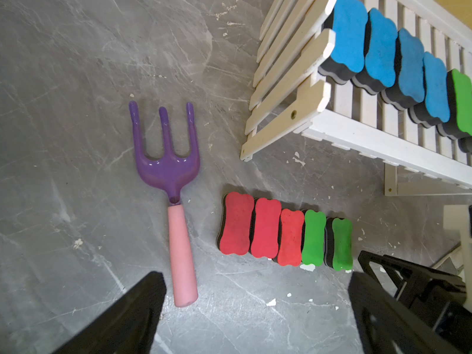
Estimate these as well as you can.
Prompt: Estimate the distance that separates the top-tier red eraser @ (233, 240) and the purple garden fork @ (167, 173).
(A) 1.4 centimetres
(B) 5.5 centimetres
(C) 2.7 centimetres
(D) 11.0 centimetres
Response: D

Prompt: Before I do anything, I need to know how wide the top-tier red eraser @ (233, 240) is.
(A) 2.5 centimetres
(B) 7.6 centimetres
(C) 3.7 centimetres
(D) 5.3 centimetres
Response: C

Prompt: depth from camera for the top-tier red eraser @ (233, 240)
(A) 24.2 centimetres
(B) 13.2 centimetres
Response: A

